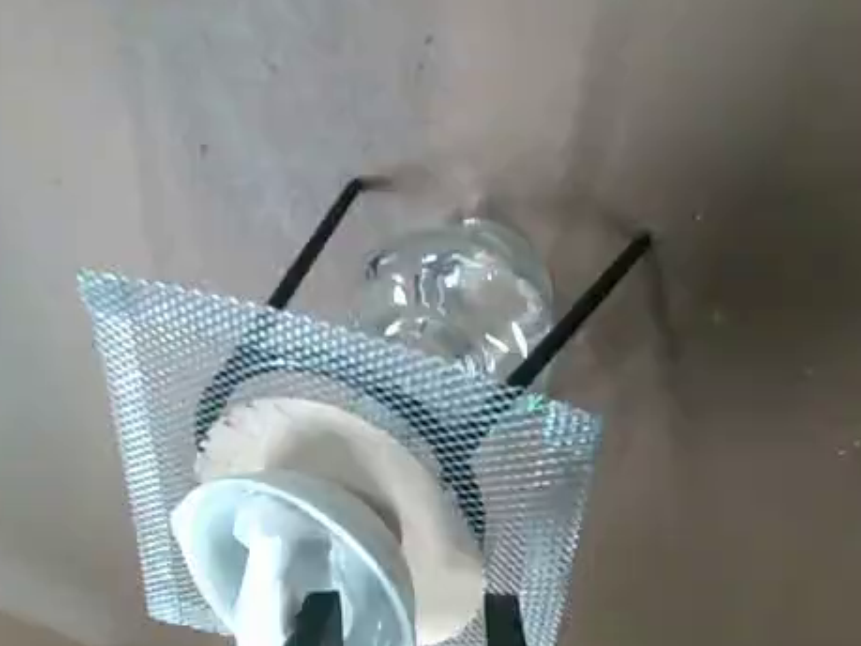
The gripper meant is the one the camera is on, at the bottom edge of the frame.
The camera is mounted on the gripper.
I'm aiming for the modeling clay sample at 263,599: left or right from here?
Left.
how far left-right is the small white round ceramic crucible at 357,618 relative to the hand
Left: 13 mm.
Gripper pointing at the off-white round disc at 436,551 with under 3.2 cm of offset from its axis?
Yep.
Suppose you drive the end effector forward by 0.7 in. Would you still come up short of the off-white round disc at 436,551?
Nope.
